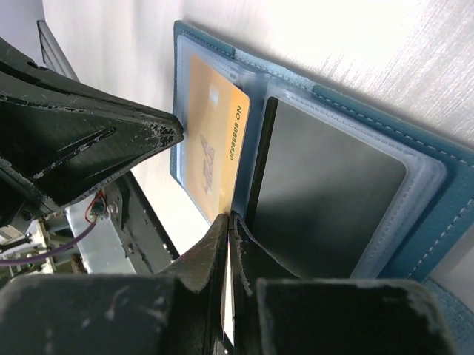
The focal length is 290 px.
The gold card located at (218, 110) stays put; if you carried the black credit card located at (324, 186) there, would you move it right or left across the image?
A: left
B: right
A
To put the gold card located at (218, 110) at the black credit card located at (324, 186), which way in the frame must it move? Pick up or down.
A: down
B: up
A
